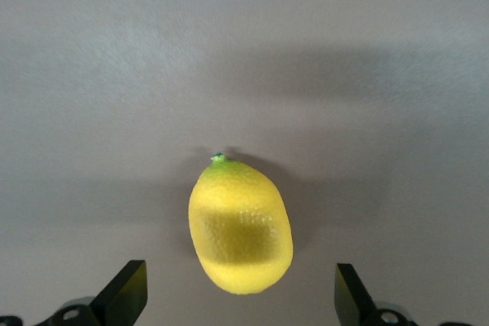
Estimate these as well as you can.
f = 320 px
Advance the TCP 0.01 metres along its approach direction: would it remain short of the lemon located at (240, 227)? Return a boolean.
True
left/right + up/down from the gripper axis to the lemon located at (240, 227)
Left by 0.002 metres; up by 0.020 metres
